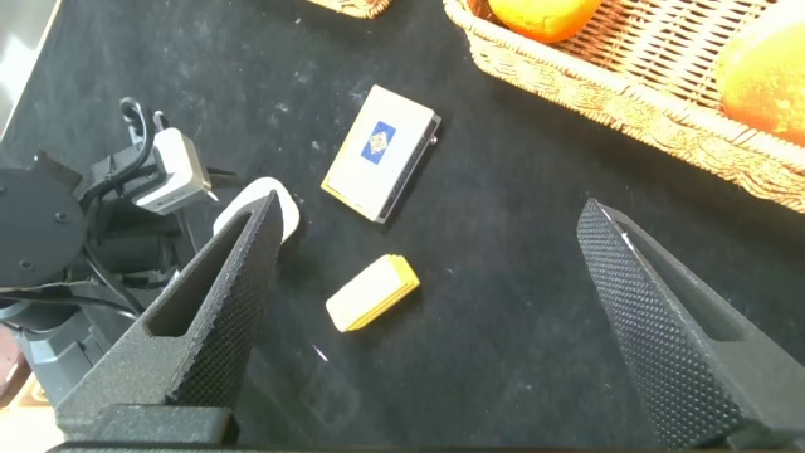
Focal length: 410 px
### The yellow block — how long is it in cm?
roughly 7.3 cm

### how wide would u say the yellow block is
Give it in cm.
roughly 3.4 cm

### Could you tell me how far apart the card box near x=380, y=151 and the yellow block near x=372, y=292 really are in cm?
roughly 11.3 cm

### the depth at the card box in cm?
roughly 33.1 cm

